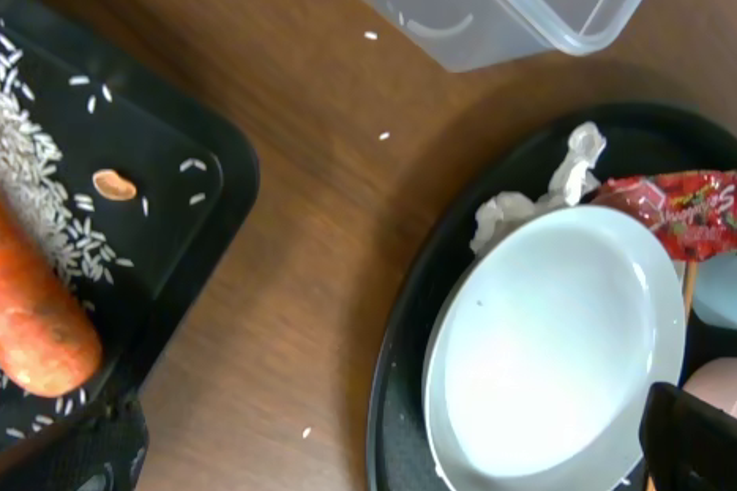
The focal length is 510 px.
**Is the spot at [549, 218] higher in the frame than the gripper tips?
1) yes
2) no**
1) yes

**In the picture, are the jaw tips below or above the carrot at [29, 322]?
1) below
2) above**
1) below

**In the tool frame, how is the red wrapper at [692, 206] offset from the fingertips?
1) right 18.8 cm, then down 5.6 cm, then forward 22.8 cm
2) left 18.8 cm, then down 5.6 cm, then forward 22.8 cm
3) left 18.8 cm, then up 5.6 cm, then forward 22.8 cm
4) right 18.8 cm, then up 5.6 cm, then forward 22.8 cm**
1) right 18.8 cm, then down 5.6 cm, then forward 22.8 cm

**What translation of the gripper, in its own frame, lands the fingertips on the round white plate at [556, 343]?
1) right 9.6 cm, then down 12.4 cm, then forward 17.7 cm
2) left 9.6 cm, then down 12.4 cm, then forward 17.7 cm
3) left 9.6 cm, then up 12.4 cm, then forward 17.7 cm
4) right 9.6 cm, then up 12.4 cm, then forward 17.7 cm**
1) right 9.6 cm, then down 12.4 cm, then forward 17.7 cm

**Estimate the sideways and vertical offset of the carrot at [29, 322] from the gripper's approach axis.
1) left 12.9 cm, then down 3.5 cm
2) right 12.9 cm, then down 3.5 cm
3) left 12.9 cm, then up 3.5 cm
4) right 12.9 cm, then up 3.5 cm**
1) left 12.9 cm, then down 3.5 cm

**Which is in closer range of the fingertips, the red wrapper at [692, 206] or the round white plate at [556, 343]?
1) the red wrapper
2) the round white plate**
2) the round white plate

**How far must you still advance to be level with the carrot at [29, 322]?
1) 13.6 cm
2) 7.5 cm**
2) 7.5 cm

